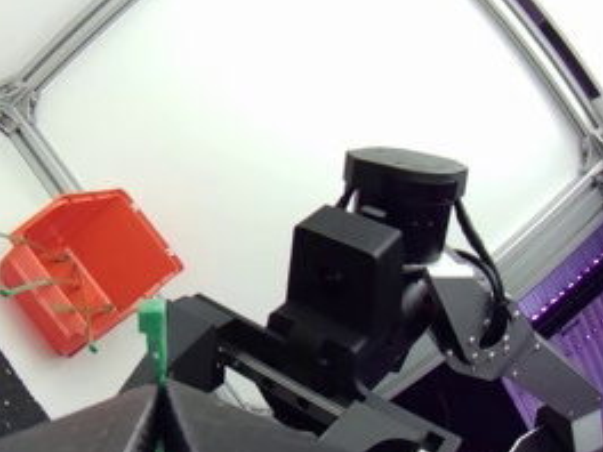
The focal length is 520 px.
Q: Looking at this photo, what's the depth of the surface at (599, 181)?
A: 73.8 cm
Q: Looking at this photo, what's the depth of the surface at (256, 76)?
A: 78.4 cm
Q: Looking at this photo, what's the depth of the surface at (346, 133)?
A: 78.6 cm
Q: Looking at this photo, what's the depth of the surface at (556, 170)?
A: 78.1 cm
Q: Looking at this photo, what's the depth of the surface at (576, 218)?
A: 74.9 cm
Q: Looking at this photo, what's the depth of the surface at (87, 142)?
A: 79.3 cm
